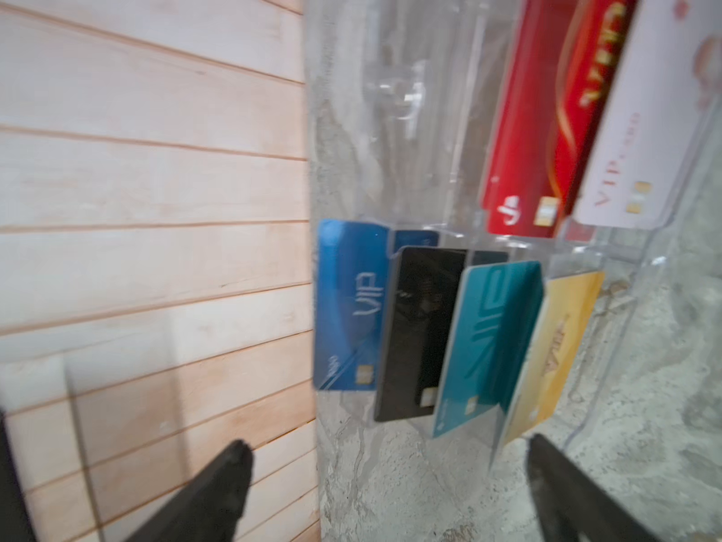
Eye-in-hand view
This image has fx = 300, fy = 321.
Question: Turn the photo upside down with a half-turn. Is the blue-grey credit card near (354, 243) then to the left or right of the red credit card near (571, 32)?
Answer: Right

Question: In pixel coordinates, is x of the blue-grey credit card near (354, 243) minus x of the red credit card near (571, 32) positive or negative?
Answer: Negative

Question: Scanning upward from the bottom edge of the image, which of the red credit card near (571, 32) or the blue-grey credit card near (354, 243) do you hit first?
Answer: The blue-grey credit card

